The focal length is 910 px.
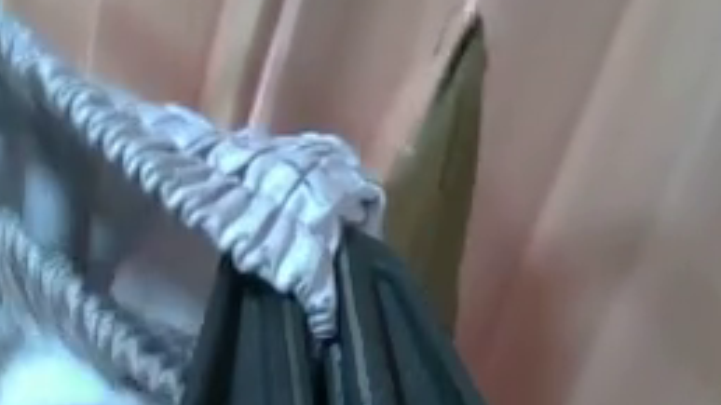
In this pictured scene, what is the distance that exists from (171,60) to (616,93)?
0.35m

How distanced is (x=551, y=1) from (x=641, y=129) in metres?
0.10

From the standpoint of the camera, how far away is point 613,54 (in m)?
0.61

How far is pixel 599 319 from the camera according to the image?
64.6 centimetres

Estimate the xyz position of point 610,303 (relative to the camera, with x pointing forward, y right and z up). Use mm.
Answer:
(640, 168, -70)

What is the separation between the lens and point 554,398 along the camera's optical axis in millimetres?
674

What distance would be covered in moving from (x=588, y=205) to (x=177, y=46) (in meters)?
0.35

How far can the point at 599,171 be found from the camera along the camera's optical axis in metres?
0.63

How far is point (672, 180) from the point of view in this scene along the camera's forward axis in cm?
60.6

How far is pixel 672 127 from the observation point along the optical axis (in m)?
0.60

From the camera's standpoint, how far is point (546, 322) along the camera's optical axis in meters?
0.66

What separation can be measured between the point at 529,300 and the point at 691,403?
0.13 m

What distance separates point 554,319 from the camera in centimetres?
66.0

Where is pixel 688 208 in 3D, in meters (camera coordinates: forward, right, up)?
(0.603, 0.205, -0.006)

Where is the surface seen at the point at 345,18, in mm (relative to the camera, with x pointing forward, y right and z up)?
(673, -13, 131)

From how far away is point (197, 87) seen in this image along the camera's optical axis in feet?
2.46
